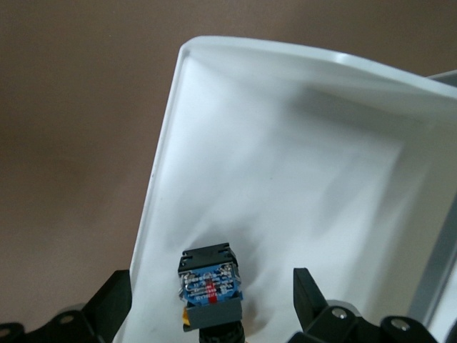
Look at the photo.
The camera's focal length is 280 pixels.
Please state the horizontal and vertical adjustment that aligns the gripper's axis with the drawer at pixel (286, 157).
(A) 5.1 cm left, 6.6 cm down
(B) 5.1 cm right, 6.6 cm up
(C) 5.1 cm right, 6.6 cm down
(D) 5.1 cm left, 6.6 cm up
Answer:
(B)
Along the approach axis, how far is the drawer ahead of the jaws?
(A) 3.7 cm
(B) 7.3 cm
Answer:
(A)
Quick one: fingertip distance to the button (centimetres)?
Answer:
1.5 cm
